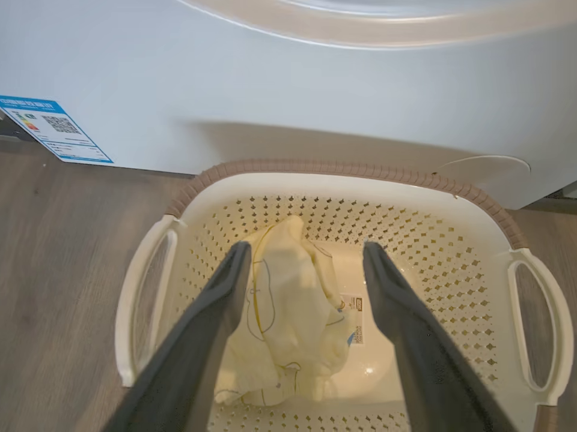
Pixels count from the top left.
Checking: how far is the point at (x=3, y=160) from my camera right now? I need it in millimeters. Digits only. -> 410
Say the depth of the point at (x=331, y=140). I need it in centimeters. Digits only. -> 27.4
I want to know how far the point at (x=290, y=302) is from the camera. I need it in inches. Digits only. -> 10.2
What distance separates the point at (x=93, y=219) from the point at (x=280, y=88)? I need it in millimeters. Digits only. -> 306
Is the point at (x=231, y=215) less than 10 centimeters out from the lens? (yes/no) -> No
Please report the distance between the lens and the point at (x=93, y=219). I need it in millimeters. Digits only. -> 385
